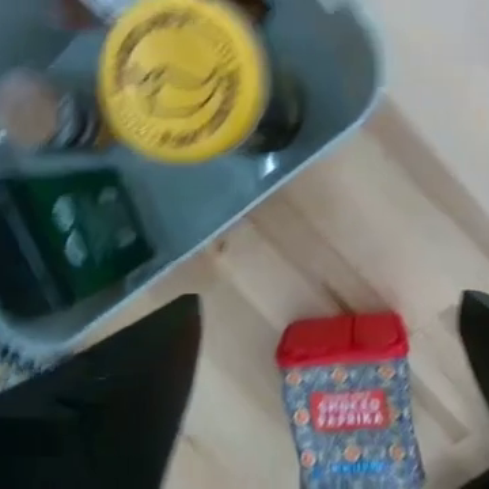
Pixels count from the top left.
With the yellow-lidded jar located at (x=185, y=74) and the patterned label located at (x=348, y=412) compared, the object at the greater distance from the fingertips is the patterned label.
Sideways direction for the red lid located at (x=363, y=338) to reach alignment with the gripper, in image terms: left.
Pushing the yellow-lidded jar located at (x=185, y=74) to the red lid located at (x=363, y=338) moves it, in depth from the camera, farther
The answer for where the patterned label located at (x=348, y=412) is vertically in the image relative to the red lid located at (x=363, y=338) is down.
